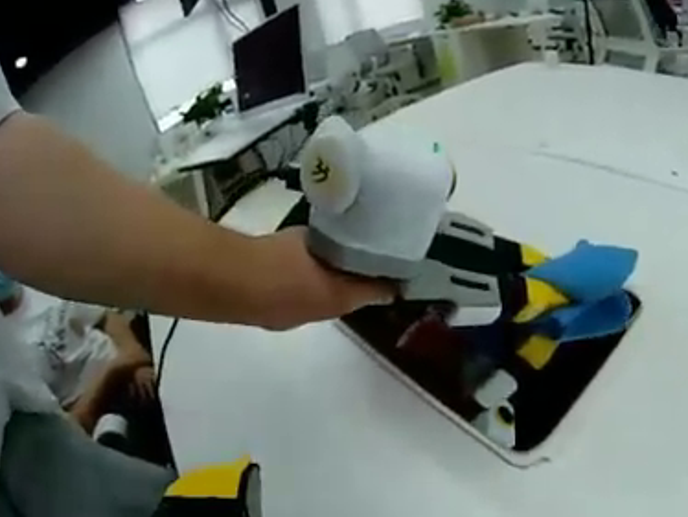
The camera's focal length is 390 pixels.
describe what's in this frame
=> In an office, a bare arm holds a rounded white device attached to a grey, black and yellow gripper with blue tips, over a dark rectangular area on a white table.
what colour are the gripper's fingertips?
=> The fingertips are blue.
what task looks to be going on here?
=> handling a gripper device by hand
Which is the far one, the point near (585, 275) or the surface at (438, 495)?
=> point near (585, 275)
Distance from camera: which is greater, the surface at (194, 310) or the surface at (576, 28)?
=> surface at (576, 28)
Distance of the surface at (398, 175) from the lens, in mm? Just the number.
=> 174
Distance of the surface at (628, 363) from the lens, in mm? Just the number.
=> 196
